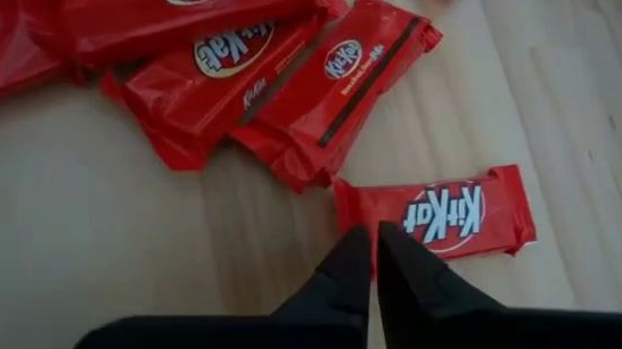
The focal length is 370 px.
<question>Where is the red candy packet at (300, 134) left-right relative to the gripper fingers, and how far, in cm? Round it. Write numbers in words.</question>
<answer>left by two centimetres</answer>
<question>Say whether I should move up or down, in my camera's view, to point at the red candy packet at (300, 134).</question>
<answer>up</answer>
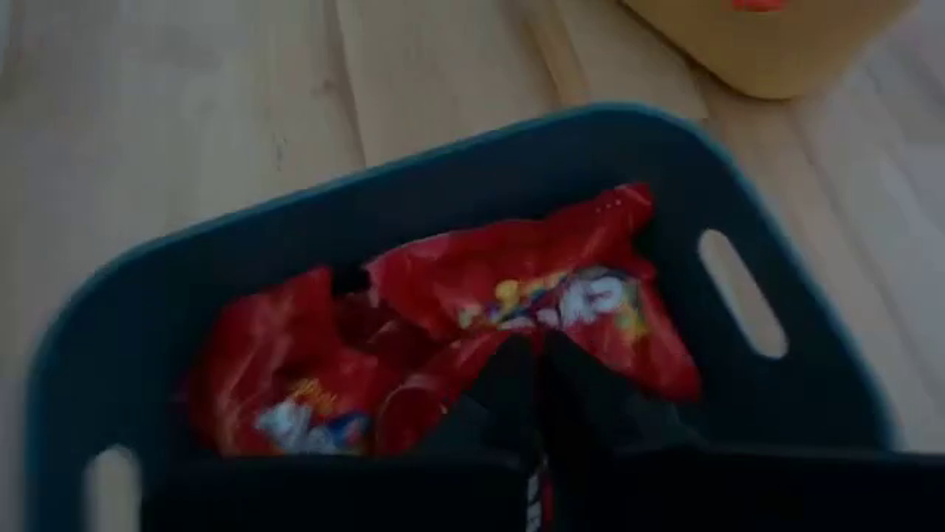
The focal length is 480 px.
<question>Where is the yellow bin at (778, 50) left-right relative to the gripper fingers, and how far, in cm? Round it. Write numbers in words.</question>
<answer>right by nine centimetres</answer>
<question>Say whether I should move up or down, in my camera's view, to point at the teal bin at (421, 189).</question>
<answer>up</answer>
